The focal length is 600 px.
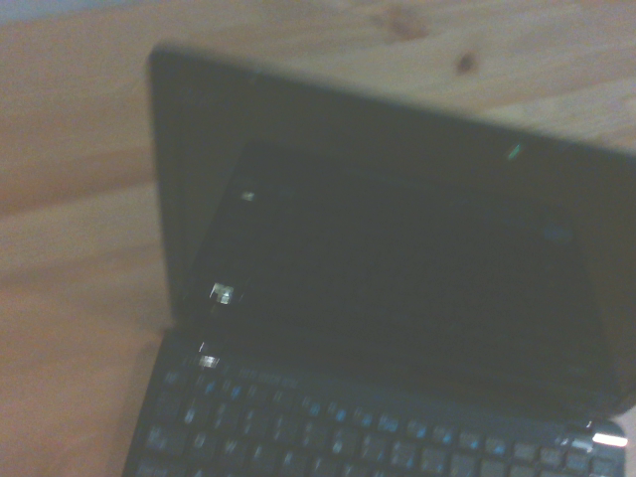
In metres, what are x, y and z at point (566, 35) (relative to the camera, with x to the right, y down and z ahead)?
(0.237, -0.199, 0.572)

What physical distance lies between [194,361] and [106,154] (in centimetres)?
19.4

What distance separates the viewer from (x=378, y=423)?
14.93 inches

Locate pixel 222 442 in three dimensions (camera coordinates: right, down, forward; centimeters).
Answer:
(-5.6, 12.0, 36.7)

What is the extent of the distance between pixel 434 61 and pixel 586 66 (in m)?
0.143

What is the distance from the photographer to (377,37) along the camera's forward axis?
552mm

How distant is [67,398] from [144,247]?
0.384 ft

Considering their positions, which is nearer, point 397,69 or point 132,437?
point 132,437

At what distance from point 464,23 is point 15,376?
1.570 feet

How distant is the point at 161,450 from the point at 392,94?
0.339m

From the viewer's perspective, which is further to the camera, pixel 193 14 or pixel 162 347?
pixel 193 14

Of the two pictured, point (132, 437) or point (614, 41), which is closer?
point (132, 437)

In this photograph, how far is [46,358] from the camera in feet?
1.347

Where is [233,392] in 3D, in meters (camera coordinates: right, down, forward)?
(-0.052, 0.093, 0.381)

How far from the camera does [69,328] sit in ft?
1.379

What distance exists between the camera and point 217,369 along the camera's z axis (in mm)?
387

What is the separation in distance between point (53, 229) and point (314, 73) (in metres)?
0.252

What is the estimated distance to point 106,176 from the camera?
0.472 meters

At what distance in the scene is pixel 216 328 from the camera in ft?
1.309

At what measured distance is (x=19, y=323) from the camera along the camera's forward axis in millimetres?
419

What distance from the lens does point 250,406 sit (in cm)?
37.7
